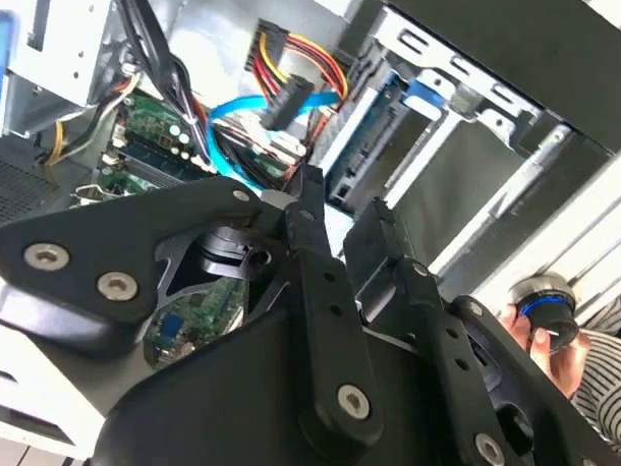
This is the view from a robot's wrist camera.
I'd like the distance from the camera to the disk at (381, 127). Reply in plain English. From where the picture was taken, the disk at (381, 127) is about 19.6 cm away.
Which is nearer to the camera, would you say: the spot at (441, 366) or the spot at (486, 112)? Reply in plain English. Comparing how far the spot at (441, 366) and the spot at (486, 112) are from the camera, the nearer is the spot at (441, 366).
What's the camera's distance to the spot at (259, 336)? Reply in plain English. Judging by eye, the spot at (259, 336) is 7.6 cm from the camera.
